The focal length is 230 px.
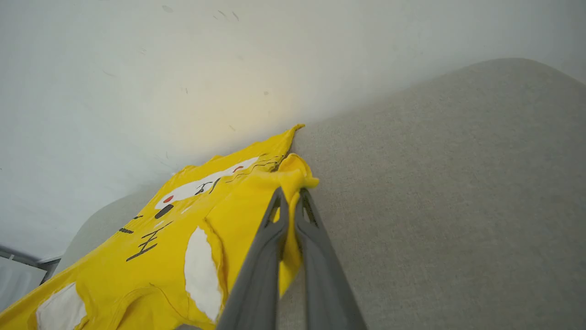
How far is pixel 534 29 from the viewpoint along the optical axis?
382 millimetres

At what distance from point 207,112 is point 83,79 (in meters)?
0.26

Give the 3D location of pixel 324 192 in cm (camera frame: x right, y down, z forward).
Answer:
(4.5, 3.8, 30.1)

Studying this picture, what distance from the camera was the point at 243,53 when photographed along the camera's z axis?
42.5 cm

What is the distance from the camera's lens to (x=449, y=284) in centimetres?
18.7

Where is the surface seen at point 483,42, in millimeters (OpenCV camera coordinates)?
(360, -227, 404)

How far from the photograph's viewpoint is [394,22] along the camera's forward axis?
1.262 ft

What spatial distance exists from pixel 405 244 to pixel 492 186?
107 mm

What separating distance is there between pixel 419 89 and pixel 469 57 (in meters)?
0.17

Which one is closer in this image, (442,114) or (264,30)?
(442,114)

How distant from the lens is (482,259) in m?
0.19

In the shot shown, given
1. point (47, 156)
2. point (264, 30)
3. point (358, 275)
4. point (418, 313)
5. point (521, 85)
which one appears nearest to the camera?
point (418, 313)

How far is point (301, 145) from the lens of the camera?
1.312 feet

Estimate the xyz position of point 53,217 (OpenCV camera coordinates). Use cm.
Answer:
(-96.4, 21.6, 88.6)

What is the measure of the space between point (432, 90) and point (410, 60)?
0.377 ft

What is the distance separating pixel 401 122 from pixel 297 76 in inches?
8.95

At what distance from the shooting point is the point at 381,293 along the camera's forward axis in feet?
0.67

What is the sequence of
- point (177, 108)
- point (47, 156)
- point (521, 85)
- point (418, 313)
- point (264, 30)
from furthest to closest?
point (47, 156), point (177, 108), point (264, 30), point (521, 85), point (418, 313)

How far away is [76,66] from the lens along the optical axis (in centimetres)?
43.8

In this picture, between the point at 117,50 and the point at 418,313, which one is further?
the point at 117,50

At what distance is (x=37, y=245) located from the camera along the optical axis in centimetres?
109.6

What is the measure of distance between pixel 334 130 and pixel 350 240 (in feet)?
0.65

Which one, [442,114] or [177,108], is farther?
[177,108]
